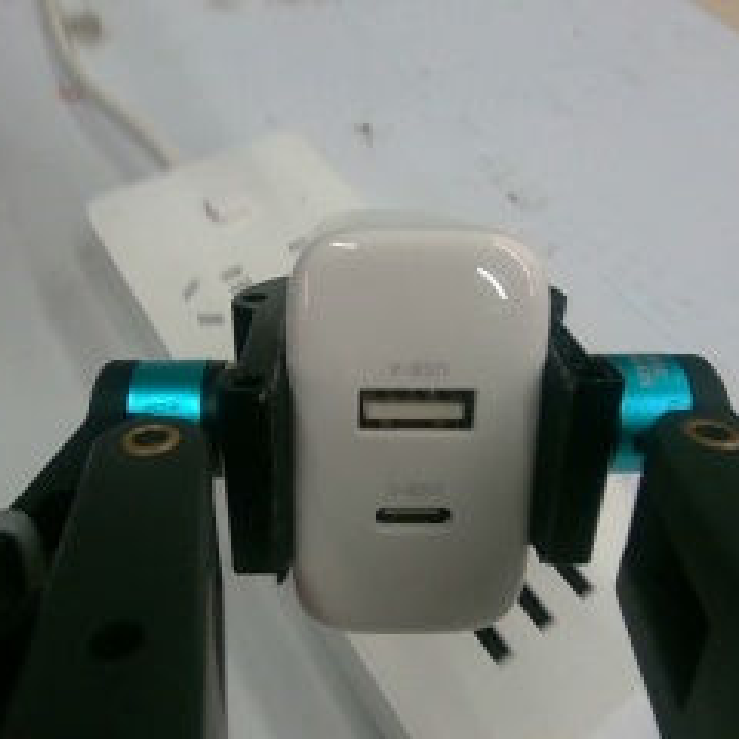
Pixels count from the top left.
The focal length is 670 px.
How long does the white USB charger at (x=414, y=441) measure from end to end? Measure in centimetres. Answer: Approximately 5.8 cm.
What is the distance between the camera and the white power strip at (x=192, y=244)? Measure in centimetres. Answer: Approximately 22.3 cm.
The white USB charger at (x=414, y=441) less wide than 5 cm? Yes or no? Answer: Yes.
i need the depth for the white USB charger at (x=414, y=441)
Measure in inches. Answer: Approximately 3.6 in.
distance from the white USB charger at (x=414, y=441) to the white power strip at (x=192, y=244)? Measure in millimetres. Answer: Approximately 153 mm.
